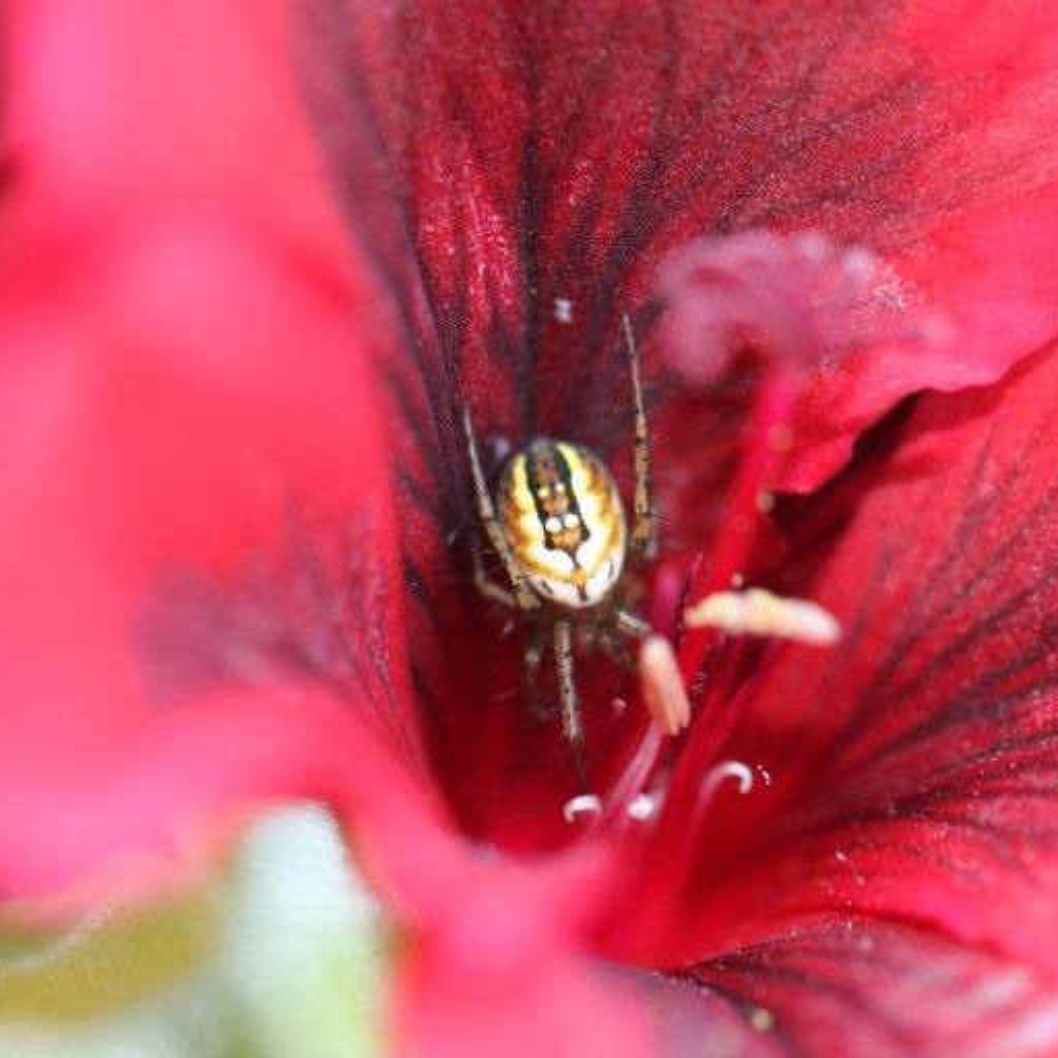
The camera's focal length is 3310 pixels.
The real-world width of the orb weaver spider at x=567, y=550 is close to 0.4 centimetres.
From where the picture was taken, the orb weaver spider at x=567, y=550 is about 7.9 centimetres away.
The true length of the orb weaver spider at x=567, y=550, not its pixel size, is 1.1 centimetres.
